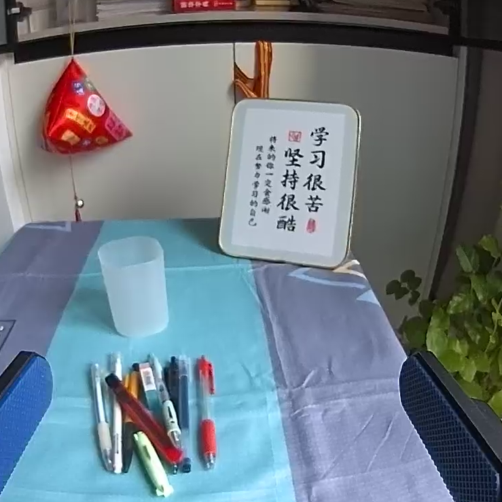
If this photo were flipped top-to-bottom, on which side of centre would the frosted cup be: right or left? Answer in JSON.
=> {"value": "left"}
Gust hitting the frosted cup on its outward-facing side: would it move right or left in the photo? Answer in JSON.
=> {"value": "right"}
